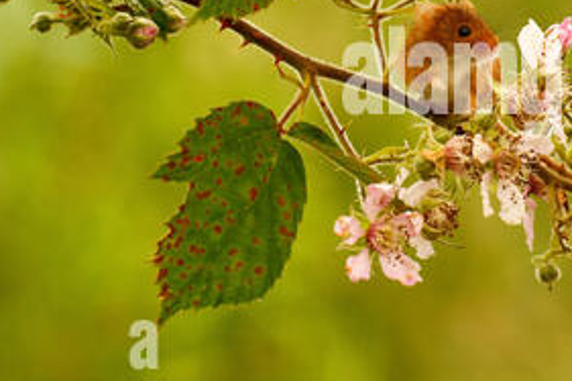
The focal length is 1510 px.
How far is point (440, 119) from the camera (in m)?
0.427
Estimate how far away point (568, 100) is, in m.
0.439
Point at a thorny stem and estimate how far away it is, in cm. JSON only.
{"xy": [233, 25], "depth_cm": 40.5}
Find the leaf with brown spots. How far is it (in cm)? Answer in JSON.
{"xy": [229, 210], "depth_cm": 42.7}
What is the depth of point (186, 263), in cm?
42.2
